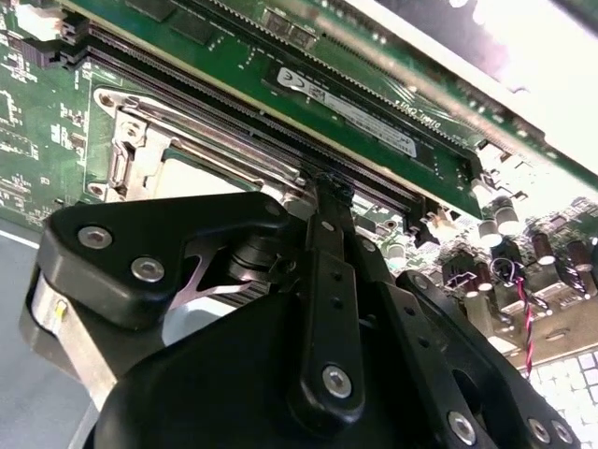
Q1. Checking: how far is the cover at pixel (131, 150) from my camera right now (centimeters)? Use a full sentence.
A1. The z-distance from the camera to the cover at pixel (131, 150) is 15.2 centimetres.

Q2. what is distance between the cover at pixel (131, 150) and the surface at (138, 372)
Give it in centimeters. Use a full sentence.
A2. Taking depth into account, the cover at pixel (131, 150) and the surface at (138, 372) are 11.8 centimetres apart.

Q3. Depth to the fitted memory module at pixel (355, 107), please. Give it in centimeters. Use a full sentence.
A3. Relative to the camera, the fitted memory module at pixel (355, 107) sits at a depth of 11.3 centimetres.

